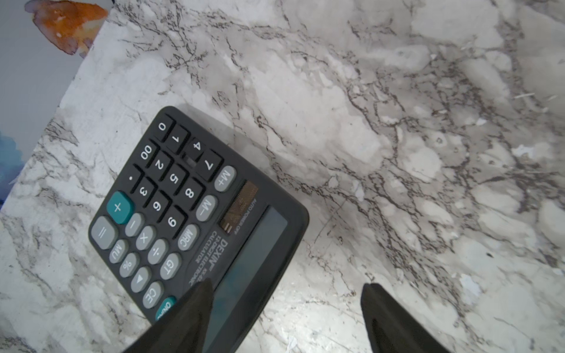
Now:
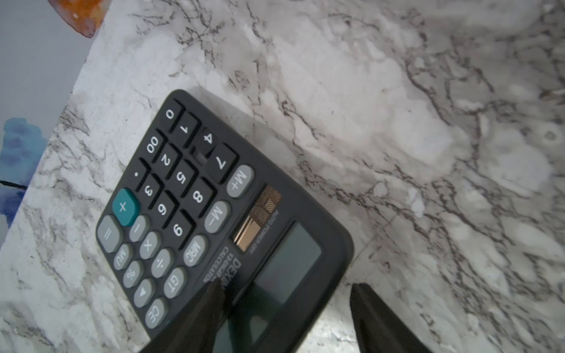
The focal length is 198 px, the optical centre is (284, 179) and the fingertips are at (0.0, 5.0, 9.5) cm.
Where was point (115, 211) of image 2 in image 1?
[110, 212]
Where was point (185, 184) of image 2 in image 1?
[178, 184]
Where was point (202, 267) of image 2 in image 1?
[194, 250]
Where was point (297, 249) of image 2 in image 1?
[271, 226]
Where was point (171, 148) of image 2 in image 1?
[164, 155]
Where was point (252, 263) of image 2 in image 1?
[236, 241]
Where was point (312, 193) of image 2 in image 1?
[282, 186]
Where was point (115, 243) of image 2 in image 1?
[110, 240]
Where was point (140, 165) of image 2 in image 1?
[134, 170]
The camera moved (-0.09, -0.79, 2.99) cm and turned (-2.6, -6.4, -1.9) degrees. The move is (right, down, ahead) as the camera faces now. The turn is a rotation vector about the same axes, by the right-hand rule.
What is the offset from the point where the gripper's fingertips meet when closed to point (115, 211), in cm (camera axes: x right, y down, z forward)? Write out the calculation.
Match in image 1: (110, 212)
Lens distortion: small
With the camera's turn undone = (110, 212) rotated by (2.6, 6.4, 1.9) degrees = (146, 196)
Parallax in x = 146 − 115 = 31 px
Pixels from centre = 146 − 284 = -138 px
Depth = (focal length × move right − pixels from centre × move ahead) / parallax = (198 × (-0.09) − (-138) × 2.99) / 31 = (-17.82 − (-412.62)) / 31 = 394.8 / 31 = 12.7 cm
Right of the camera ≈ -10.9 cm
Down from the camera ≈ 1.9 cm
Offset = (right, down, depth) − fingertips = (-10.9, 1.9, 12.7) − (0.0, 5.0, 9.5) = (-10.9, -3.1, 3.2) cm
Would the fingertips close on that exact spot? no
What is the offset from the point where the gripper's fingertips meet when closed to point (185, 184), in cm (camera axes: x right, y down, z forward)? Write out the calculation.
Match in image 1: (178, 184)
Lens distortion: small
With the camera's turn undone = (178, 184) rotated by (2.6, 6.4, 1.9) degrees = (205, 172)
Parallax in x = 205 − 185 = 20 px
Pixels from centre = 205 − 284 = -79 px
Depth = (focal length × move right − pixels from centre × move ahead) / parallax = (198 × (-0.09) − (-79) × 2.99) / 20 = (-17.82 − (-236.21)) / 20 = 218.39 / 20 = 10.9 cm
Right of the camera = (x − centre x) × depth / focal length = (185 − 284) × 10.9 / 198 = -5.5 cm
Down from the camera = (y − centre y) × depth / focal length = (184 − 179) × 10.9 / 198 = 0.3 cm
Offset = (right, down, depth) − fingertips = (-5.5, 0.3, 10.9) − (0.0, 5.0, 9.5) = (-5.5, -4.7, 1.4) cm
Would the fingertips close on that exact spot? no
